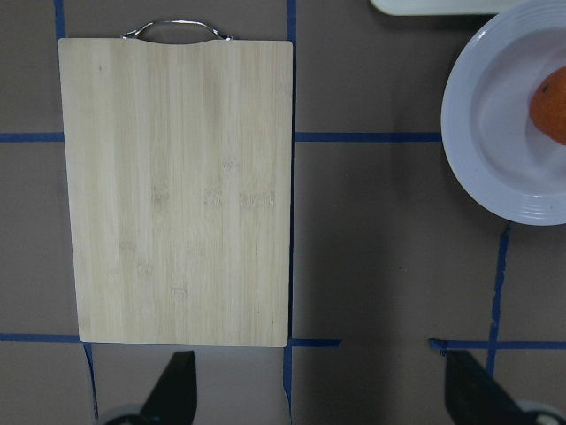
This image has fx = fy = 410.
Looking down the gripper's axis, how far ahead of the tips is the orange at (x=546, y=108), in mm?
243
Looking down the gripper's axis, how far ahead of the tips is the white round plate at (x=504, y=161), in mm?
279
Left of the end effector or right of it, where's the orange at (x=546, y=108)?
right
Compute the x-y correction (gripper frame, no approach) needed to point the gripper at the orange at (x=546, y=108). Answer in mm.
right: 237, up: 133
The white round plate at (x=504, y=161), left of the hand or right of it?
right
